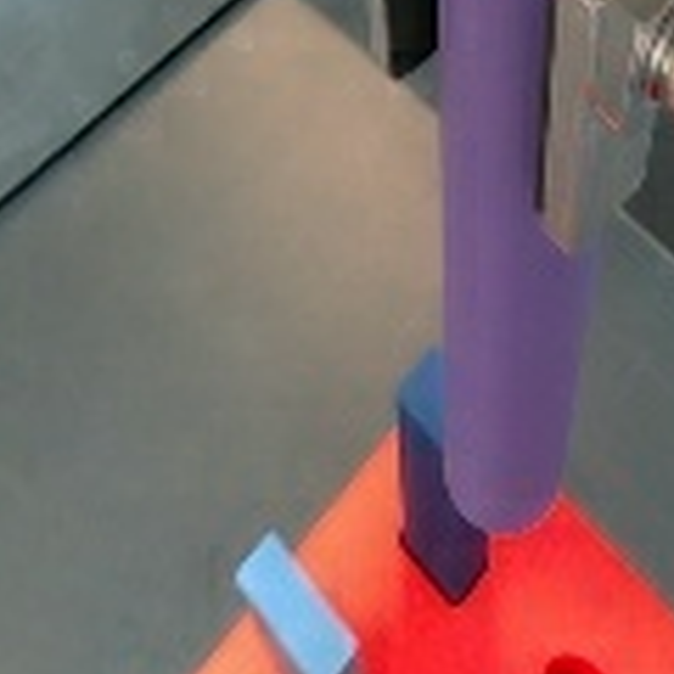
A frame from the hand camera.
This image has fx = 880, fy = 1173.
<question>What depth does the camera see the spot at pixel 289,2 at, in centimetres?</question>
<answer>58.4 centimetres</answer>
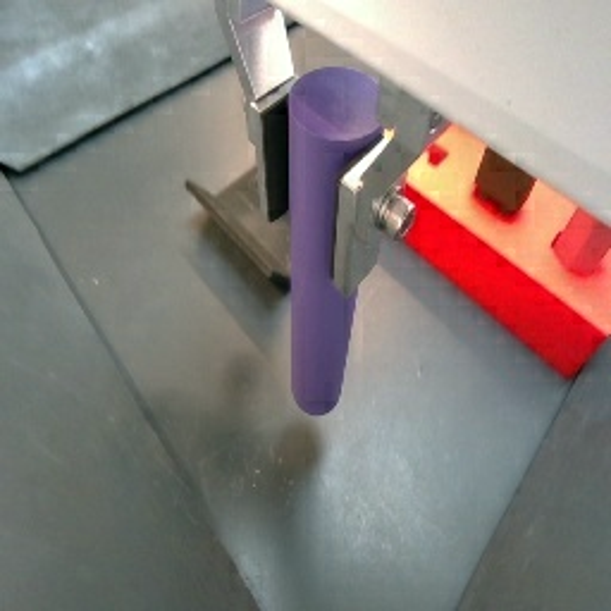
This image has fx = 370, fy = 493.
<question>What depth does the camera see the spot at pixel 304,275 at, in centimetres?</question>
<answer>15.7 centimetres</answer>
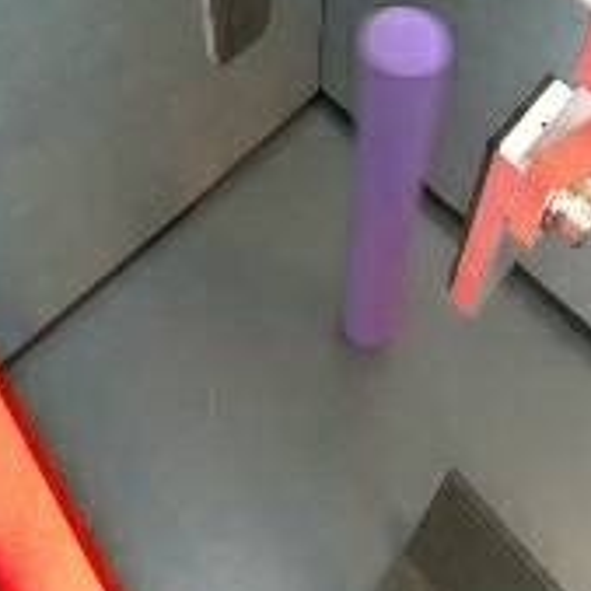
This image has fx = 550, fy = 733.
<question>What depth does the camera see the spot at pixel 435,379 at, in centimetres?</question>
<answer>31.3 centimetres</answer>
